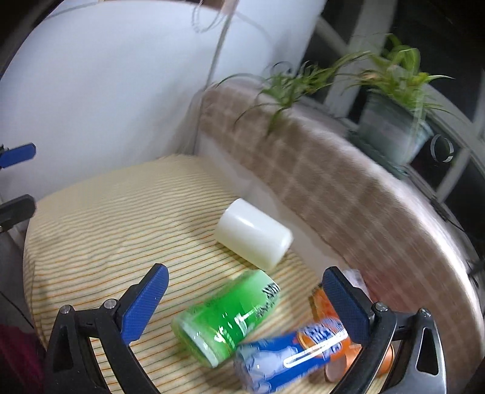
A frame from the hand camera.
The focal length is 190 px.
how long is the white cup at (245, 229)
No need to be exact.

10 cm

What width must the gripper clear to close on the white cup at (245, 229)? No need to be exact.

7 cm

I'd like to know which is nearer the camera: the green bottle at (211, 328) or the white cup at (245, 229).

the green bottle

